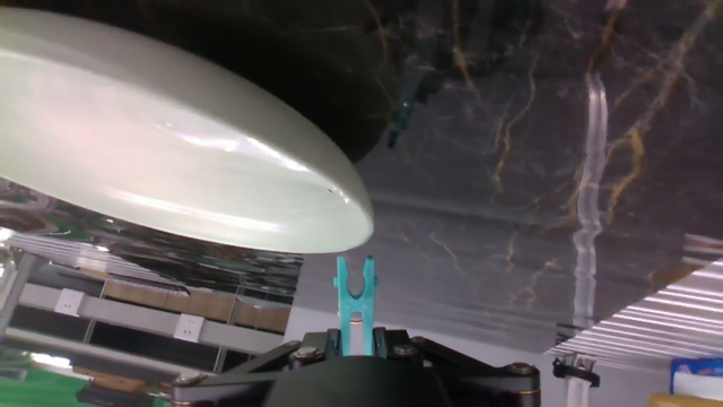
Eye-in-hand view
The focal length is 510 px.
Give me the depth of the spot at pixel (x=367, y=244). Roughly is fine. 0.37 m
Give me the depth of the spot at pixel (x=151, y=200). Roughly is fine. 0.30 m
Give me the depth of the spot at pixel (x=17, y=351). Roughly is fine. 2.02 m
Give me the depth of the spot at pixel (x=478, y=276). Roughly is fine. 0.40 m
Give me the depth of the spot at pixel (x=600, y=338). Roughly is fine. 0.56 m
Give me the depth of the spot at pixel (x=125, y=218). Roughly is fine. 0.30 m
